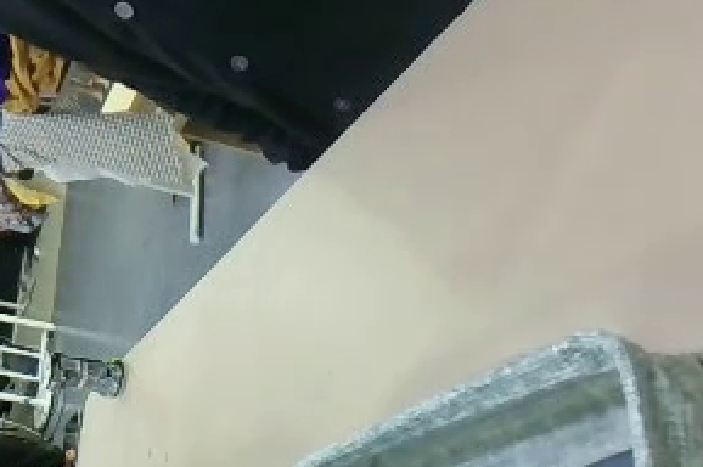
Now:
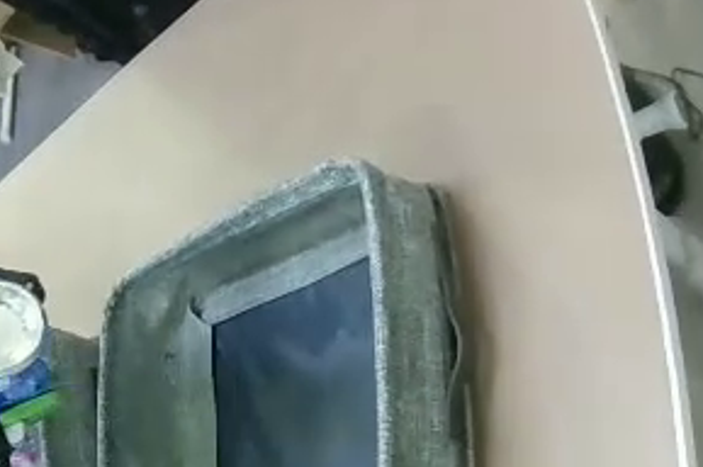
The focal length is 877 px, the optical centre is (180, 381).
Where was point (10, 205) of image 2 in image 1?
[181, 340]
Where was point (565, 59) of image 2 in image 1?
out of view
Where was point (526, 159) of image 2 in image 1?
out of view
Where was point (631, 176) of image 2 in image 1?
out of view
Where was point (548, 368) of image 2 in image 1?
out of view
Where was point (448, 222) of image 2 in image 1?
out of view
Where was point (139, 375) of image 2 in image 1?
out of view
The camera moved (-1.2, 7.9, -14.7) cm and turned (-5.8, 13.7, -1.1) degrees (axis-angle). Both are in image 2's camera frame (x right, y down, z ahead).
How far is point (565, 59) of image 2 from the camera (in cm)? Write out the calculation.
In image 1: out of view, so can't triangulate
Estimated depth ≈ 46.1 cm
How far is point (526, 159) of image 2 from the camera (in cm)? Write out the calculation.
In image 1: out of view, so can't triangulate
Estimated depth ≈ 48.0 cm
